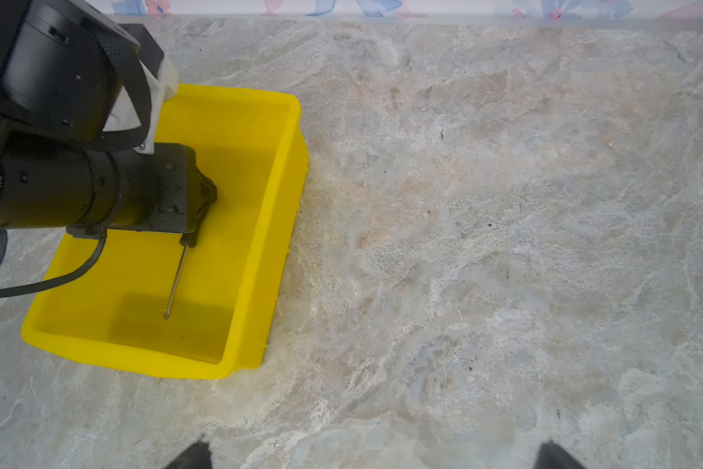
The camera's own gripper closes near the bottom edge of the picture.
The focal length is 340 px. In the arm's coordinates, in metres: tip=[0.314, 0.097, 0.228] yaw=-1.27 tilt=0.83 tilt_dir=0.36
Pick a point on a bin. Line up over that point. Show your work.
Bin: at (282, 174)
Going straight down, the gripper lands at: (391, 422)
Gap right in the image ≈ -0.088 m
Gap up in the image ≈ 0.190 m
Image right, in the arm's axes = (cos(yaw), sin(yaw)) = (cos(-1.27), sin(-1.27)) = (0.296, -0.955)
Image up, in the arm's axes = (-sin(yaw), cos(yaw)) = (0.955, 0.296)
Move = gap right × image right + gap up × image up = -0.088 × (0.296, -0.955) + 0.190 × (0.955, 0.296) = (0.155, 0.140) m
New position = tip + move = (0.314, 0.097) + (0.155, 0.140) = (0.469, 0.237) m
Length of the move = √(0.155² + 0.140²) = 0.209 m
Lined up before moving (within 0.02 m)? 0.209 ≥ 0.02, so no
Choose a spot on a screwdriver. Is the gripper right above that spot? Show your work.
Screwdriver: at (174, 284)
Going straight down, the gripper lands at: (391, 422)
Gap right in the image ≈ -0.215 m
Gap up in the image ≈ 0.122 m
Image right, in the arm's axes = (cos(yaw), sin(yaw)) = (cos(-1.27), sin(-1.27)) = (0.296, -0.955)
Image up, in the arm's axes = (-sin(yaw), cos(yaw)) = (0.955, 0.296)
Move = gap right × image right + gap up × image up = -0.215 × (0.296, -0.955) + 0.122 × (0.955, 0.296) = (0.053, 0.241) m
New position = tip + move = (0.314, 0.097) + (0.053, 0.241) = (0.367, 0.338) m
Length of the move = √(0.053² + 0.241²) = 0.247 m
Lined up (within 0.02 m)? 0.247 ≥ 0.02, so no
